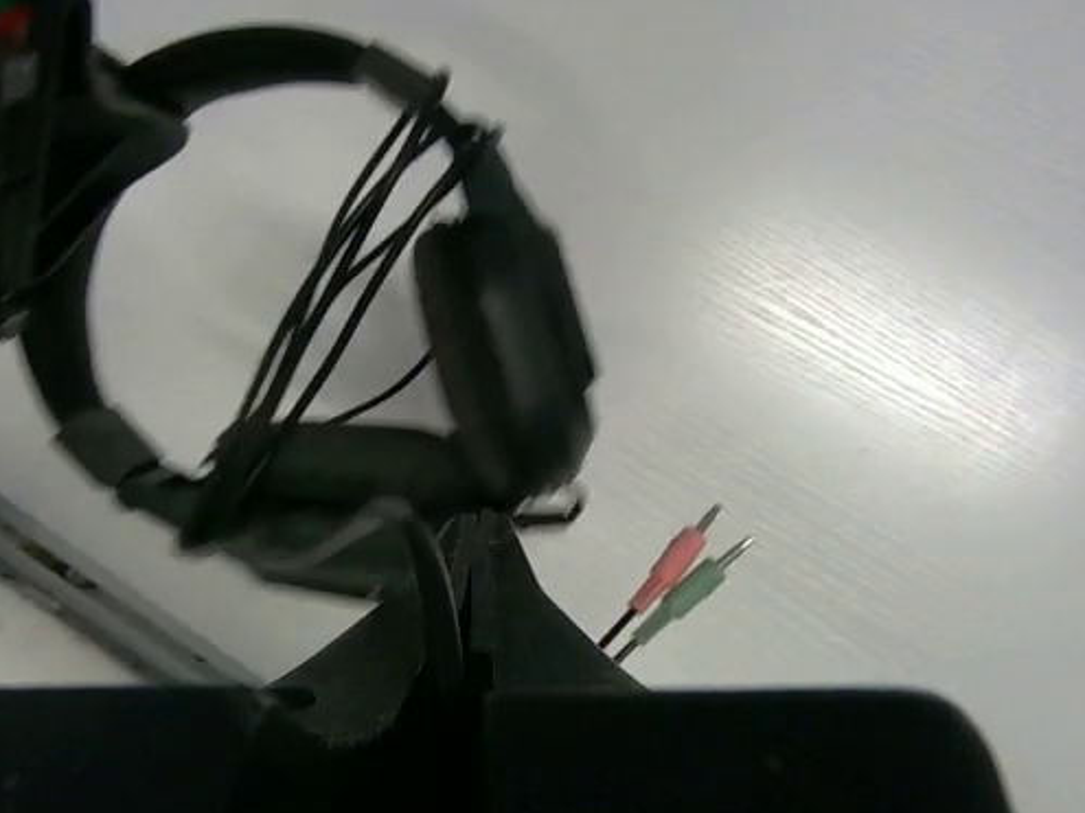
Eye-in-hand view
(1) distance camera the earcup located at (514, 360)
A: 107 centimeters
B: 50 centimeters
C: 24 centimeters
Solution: C
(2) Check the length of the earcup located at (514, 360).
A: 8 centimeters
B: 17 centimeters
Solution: A
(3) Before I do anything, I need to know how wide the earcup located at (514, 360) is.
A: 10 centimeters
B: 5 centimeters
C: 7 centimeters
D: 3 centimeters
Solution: B
